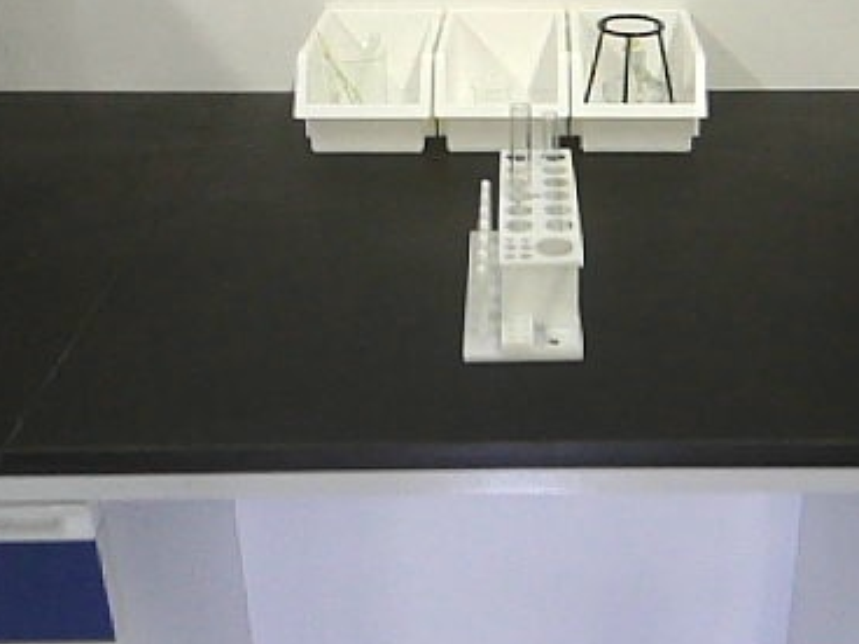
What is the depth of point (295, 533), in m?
1.411
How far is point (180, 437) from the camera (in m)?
0.899
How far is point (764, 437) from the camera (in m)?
0.914
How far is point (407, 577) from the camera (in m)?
1.441
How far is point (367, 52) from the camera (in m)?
1.487
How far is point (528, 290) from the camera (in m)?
1.009
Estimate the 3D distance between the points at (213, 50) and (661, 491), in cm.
82.1
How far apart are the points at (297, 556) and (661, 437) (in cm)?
70.5
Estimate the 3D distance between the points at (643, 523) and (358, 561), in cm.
35.6
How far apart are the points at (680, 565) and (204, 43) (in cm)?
92.2
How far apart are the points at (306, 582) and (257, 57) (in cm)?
68.4
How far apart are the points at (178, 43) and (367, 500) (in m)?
0.658
